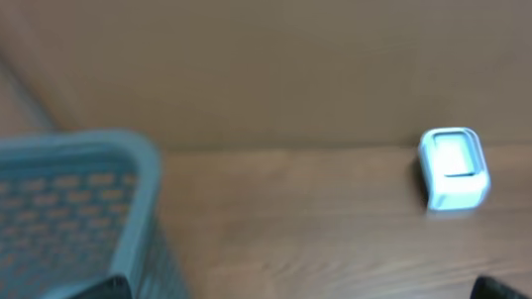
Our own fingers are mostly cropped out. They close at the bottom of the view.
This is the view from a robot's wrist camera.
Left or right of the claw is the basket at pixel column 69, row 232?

Left.

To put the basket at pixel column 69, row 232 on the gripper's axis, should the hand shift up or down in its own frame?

Down.

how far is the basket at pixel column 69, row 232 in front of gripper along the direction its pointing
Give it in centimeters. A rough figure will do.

25 centimeters.

